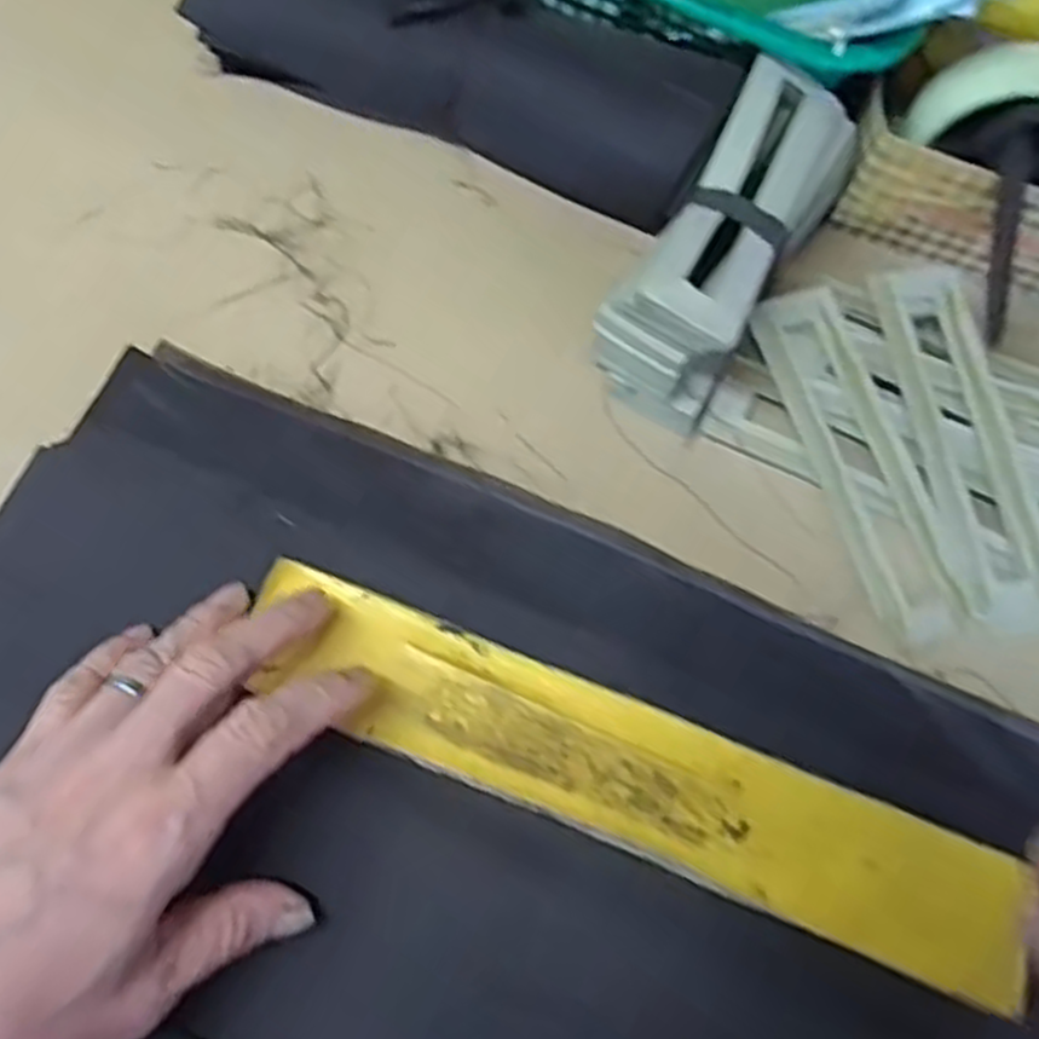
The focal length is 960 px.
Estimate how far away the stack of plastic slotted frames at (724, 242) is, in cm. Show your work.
Edges: (820, 86), (626, 400)
True span: about 16.5 cm
Span in pixels = sqrt((820 - 626)^2 + (400 - 86)^2) = 369 px
Depth = focal length * true span / span in pixels = 960 * 16.5 / 369 = 42.9 cm
